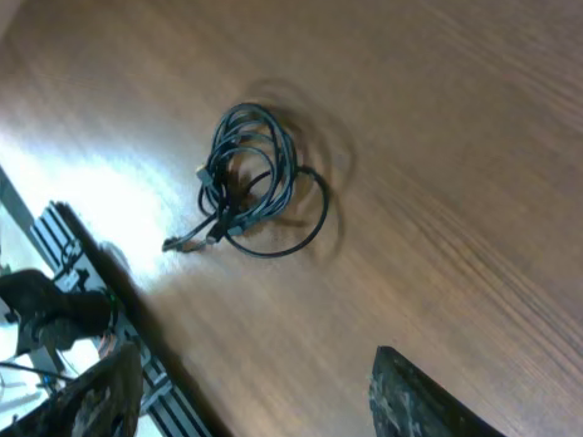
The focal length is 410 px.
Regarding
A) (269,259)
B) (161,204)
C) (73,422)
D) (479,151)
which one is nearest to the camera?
(73,422)

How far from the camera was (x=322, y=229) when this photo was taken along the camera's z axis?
1.531 feet

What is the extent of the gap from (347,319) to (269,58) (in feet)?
1.083

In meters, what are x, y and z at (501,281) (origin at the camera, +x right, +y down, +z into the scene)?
(0.198, 0.060, 0.402)

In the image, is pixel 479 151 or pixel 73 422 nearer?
pixel 73 422

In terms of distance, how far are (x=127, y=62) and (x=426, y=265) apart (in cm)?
50.7

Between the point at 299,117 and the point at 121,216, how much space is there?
0.292 m

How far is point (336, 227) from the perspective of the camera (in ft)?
1.515

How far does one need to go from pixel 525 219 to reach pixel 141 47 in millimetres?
546

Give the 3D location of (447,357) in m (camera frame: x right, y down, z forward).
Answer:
(0.152, 0.136, 0.410)

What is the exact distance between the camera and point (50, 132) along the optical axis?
64.0cm

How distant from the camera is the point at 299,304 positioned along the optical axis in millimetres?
467

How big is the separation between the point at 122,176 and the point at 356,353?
0.400 metres

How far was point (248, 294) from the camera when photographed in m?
0.490

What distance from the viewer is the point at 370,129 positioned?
1.509 ft

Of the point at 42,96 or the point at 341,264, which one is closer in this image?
the point at 341,264

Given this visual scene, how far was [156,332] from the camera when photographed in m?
0.530

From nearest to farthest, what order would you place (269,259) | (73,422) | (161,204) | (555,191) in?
(73,422) < (555,191) < (269,259) < (161,204)

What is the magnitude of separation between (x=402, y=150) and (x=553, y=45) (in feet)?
0.541

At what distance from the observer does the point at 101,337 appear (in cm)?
51.2

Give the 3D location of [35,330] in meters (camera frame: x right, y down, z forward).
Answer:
(-0.264, 0.116, 0.399)

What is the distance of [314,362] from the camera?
454 millimetres
